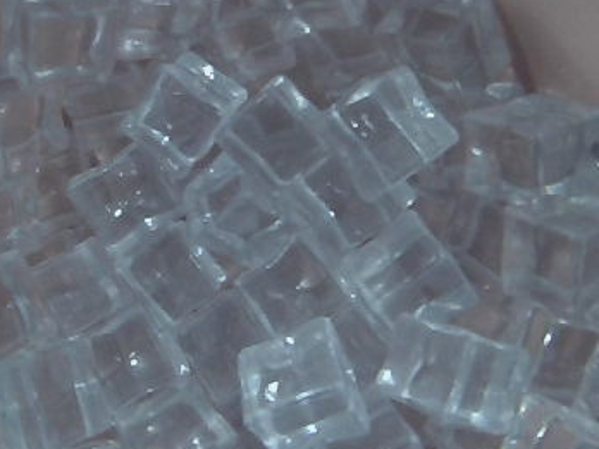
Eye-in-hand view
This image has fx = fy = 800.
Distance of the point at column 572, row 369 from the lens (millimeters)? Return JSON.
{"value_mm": 198}

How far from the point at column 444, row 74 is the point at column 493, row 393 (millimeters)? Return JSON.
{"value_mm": 76}

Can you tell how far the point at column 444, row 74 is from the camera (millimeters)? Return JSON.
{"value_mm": 196}

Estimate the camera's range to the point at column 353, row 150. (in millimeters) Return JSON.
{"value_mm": 199}

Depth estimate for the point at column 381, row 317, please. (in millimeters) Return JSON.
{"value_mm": 205}

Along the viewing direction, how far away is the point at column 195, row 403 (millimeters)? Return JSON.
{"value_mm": 204}

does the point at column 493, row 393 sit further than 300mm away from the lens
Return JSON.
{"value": false}

